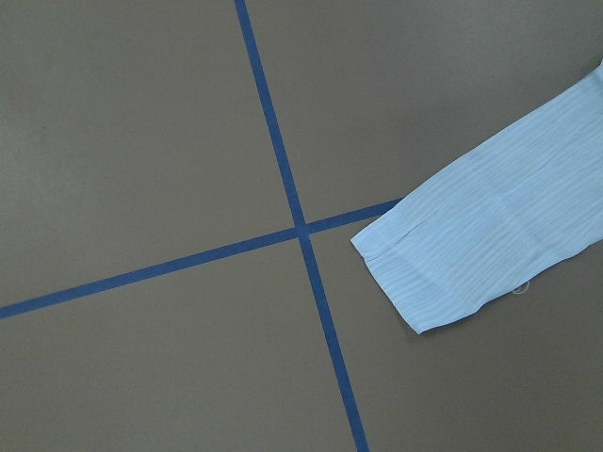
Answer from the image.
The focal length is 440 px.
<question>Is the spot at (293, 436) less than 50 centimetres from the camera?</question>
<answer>yes</answer>
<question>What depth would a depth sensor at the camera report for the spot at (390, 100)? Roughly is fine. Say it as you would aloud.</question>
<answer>forty-one centimetres</answer>
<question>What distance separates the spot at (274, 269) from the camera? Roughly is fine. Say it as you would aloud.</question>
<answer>thirty-nine centimetres</answer>
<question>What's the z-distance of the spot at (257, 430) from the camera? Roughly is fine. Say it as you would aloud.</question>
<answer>thirty-seven centimetres</answer>
